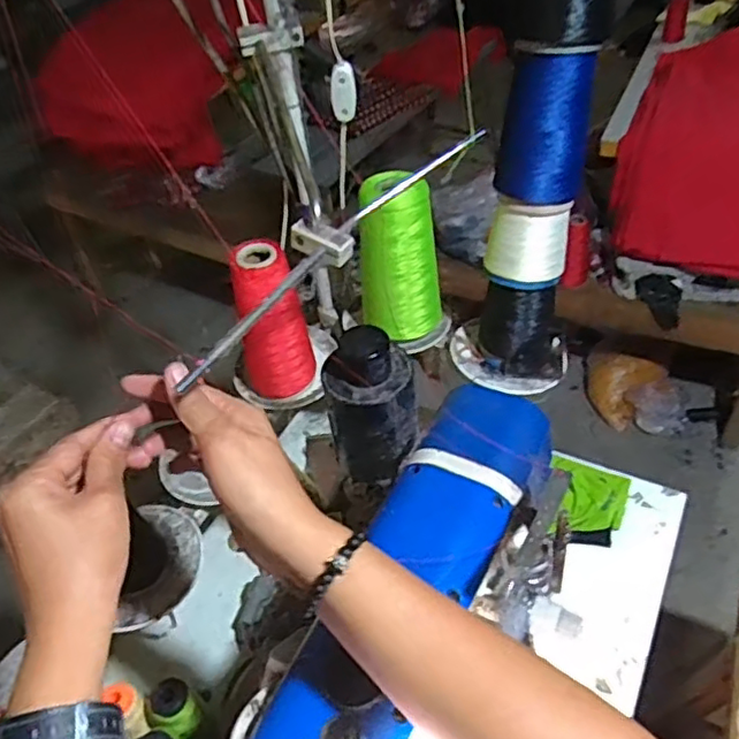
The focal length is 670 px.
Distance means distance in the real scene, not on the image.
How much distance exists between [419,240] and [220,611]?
0.492 metres

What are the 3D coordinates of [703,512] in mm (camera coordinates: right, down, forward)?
(811, 348, 1630)

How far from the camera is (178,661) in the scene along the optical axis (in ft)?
2.556

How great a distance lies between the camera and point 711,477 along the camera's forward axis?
170.9 cm

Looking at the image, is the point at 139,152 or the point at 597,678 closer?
the point at 597,678

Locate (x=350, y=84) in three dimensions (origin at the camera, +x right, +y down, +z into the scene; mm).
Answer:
(-18, -263, 620)

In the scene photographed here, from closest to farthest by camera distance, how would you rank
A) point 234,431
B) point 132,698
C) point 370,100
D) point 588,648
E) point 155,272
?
point 234,431
point 132,698
point 588,648
point 370,100
point 155,272

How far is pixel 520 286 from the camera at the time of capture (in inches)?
25.74

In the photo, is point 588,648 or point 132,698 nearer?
point 132,698

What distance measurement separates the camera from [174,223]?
205.0cm

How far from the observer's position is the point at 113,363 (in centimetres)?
222.6

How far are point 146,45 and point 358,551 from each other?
1.844m

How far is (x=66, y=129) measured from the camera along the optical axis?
192.1 cm

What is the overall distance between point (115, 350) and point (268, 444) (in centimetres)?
201.5

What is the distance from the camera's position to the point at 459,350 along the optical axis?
73.4 cm

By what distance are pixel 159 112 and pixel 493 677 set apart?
6.290 ft

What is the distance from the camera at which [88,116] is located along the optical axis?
187.0 centimetres

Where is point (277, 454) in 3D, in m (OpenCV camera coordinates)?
(-0.053, 0.049, 0.386)

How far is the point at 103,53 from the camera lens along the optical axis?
5.890 feet

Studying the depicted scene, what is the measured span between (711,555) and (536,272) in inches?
48.77

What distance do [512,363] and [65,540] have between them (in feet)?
1.559

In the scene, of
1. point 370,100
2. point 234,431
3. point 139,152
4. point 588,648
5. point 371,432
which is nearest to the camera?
point 234,431

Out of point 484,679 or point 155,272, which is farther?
point 155,272
